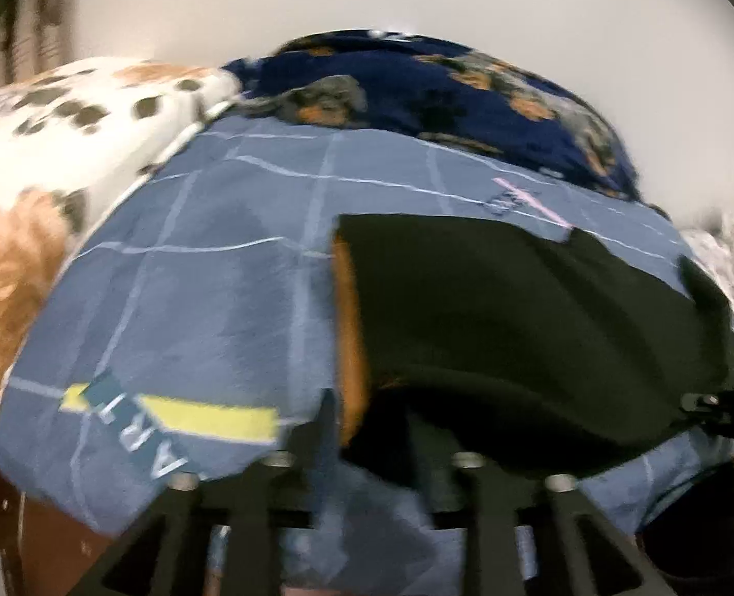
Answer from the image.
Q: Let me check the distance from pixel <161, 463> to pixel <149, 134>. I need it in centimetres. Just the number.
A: 34.6
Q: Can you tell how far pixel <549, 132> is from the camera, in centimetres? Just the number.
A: 40.9
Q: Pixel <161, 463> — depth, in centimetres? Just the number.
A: 11.3
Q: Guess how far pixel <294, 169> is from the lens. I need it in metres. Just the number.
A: 0.303
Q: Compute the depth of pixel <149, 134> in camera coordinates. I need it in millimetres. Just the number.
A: 267
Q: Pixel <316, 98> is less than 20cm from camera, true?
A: No
